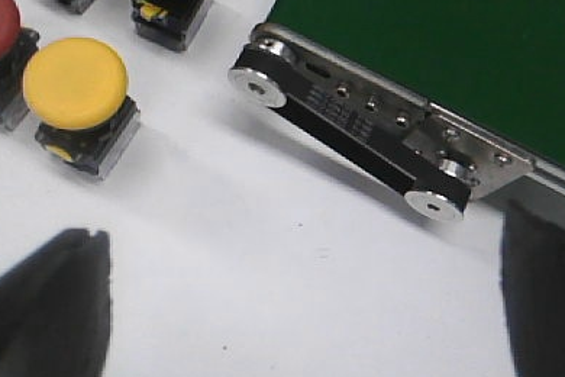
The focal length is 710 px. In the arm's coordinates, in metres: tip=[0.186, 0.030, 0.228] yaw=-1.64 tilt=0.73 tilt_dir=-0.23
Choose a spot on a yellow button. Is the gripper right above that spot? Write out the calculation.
Yellow button: pixel (76, 81)
Where the gripper would land: (212, 354)
Gap right in the picture: about -0.064 m
Gap up in the picture: about 0.096 m
Picture right, in the arm's axes = (cos(yaw), sin(yaw)) = (cos(-1.64), sin(-1.64)) = (-0.069, -0.998)
Picture up, in the arm's axes = (-sin(yaw), cos(yaw)) = (0.998, -0.069)
Move = gap right * picture right + gap up * picture up = -0.064 * (-0.069, -0.998) + 0.096 * (0.998, -0.069) = (0.100, 0.057) m
Goal = tip + move = (0.186, 0.030) + (0.100, 0.057) = (0.286, 0.087) m
Distance to move = sqrt(0.100^2 + 0.057^2) = 0.115 m
Lined up (within 0.02 m)? 0.115 >= 0.02, so no
